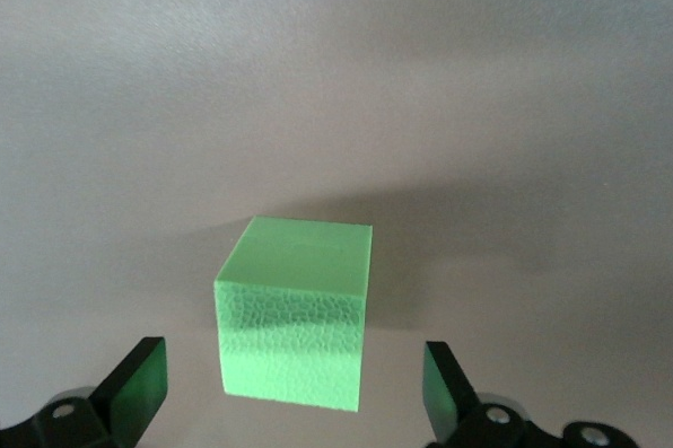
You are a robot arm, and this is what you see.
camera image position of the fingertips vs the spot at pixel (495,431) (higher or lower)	higher
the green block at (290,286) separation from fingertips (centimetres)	2.9
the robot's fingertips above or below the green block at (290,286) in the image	below
